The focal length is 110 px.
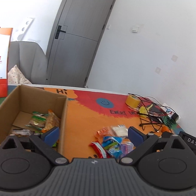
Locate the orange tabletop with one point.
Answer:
[83,120]

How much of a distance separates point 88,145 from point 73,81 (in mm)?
1892

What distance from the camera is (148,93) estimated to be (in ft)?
3.19

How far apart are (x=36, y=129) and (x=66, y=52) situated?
1742 mm

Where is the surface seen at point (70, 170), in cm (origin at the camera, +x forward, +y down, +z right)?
(4.9, 3.8, -1.4)

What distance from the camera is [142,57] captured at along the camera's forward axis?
1049 mm

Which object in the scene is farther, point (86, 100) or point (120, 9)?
point (120, 9)

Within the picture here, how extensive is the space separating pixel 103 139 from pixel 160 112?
22.72 inches

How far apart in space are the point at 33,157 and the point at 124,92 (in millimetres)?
1254

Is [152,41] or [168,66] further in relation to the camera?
[152,41]

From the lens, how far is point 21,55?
2.273 ft

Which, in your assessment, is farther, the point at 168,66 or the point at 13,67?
the point at 168,66

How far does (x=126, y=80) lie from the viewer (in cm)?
123.9

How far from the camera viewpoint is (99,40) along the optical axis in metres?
1.84

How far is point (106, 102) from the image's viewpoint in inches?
22.44

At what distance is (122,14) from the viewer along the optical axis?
1.31m

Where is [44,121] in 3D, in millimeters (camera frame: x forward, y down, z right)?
(278, 64, -147)

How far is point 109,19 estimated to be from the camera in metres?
1.61
